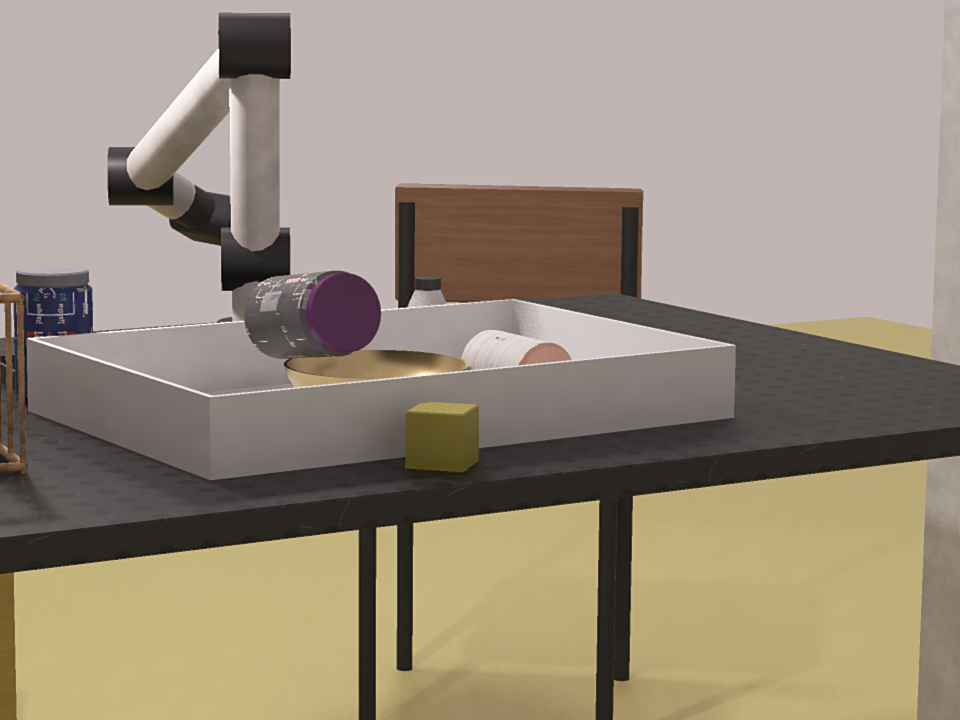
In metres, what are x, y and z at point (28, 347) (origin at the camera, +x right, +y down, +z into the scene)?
(-0.459, -0.013, 2.530)

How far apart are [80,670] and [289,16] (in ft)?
6.091

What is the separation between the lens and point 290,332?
97.36 inches

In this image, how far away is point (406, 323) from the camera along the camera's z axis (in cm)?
277.8

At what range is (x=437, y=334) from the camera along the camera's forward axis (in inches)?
110.35

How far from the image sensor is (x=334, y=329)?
8.022ft

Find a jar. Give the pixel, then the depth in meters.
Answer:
[312, 315], 2.434 meters

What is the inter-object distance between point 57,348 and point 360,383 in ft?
1.180

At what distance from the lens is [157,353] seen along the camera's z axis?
2611mm

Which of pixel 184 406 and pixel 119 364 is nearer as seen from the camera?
pixel 184 406

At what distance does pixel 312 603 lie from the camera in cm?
479.8

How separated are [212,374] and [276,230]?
1.013 feet

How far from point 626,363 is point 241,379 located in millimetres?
454

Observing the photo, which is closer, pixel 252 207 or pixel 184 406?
pixel 184 406

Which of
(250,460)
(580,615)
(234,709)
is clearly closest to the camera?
(250,460)

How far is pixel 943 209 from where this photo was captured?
3734 millimetres

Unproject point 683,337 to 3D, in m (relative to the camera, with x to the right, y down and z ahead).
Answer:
(0.212, -0.023, 2.594)

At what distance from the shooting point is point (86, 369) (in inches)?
95.13
